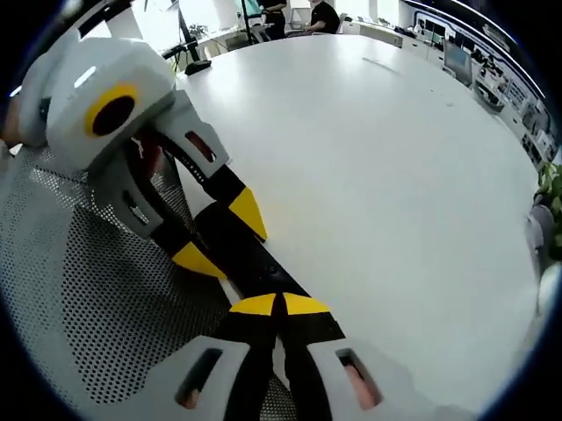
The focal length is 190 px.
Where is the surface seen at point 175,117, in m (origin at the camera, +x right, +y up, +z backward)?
(-0.067, 0.060, -0.095)

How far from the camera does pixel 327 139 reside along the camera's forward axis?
21.0 cm

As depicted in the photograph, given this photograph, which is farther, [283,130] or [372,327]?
[283,130]

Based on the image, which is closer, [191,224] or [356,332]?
[356,332]

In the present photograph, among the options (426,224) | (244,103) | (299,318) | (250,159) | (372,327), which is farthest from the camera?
(244,103)

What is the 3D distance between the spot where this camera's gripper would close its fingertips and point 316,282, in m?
0.021

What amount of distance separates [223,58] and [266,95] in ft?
1.557

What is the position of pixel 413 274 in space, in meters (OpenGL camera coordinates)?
(0.120, -0.057, -0.127)

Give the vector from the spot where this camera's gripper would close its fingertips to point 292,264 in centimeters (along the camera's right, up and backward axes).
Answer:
(0.0, 1.1, -2.0)

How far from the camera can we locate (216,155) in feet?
0.406

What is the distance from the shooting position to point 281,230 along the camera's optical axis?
0.163 m

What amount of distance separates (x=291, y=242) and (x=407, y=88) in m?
0.446

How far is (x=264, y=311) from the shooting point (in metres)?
0.085

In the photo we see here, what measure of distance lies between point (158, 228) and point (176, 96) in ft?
0.308

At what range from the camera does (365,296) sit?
0.417ft

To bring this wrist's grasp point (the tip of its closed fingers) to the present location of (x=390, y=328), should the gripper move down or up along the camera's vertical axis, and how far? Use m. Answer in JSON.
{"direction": "down", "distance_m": 0.042}

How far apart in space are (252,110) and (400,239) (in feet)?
0.887

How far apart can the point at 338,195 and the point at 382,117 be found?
0.173 m

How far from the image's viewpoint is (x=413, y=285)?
12.3cm

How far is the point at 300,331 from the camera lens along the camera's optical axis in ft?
0.225

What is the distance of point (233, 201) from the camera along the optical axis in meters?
0.138

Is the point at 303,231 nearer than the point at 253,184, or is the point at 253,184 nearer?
the point at 303,231

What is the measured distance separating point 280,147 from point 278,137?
0.81 inches

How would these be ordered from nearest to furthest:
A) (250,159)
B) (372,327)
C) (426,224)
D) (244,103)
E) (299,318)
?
(299,318) < (372,327) < (426,224) < (250,159) < (244,103)

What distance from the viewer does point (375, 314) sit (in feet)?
0.388

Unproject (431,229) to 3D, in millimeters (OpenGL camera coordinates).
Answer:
(156, -19, -142)

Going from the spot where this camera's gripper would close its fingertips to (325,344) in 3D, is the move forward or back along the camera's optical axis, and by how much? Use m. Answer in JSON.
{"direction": "back", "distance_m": 0.072}
